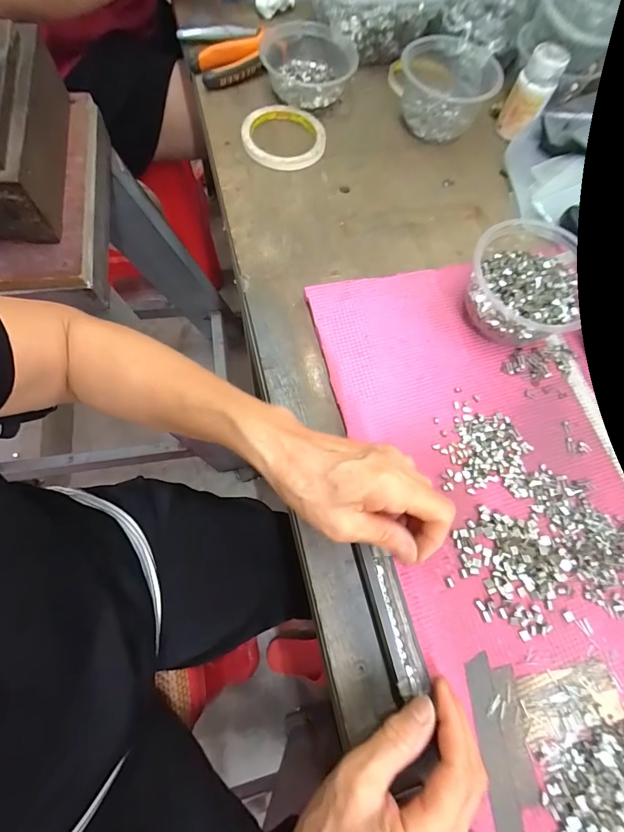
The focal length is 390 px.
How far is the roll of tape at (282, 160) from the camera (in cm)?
46.2
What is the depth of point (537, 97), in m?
0.444
